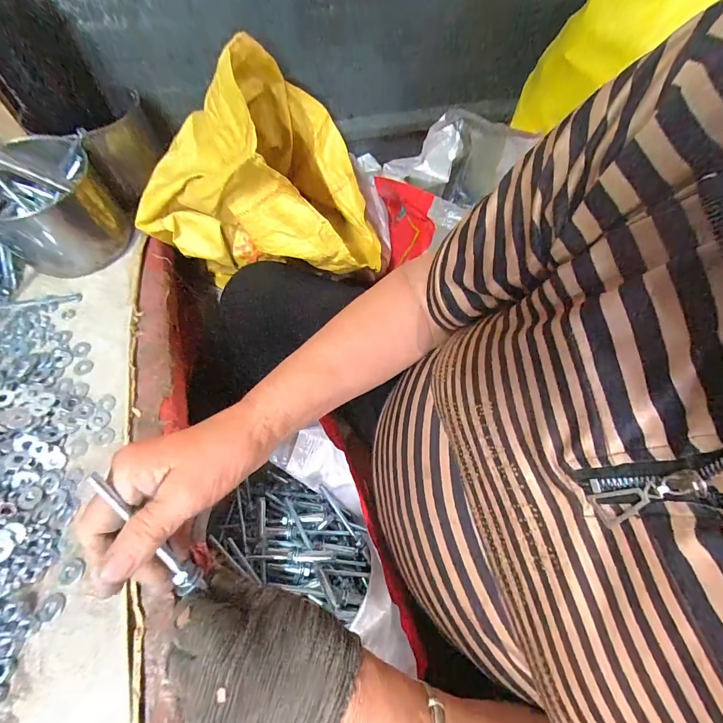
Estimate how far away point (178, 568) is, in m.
0.215
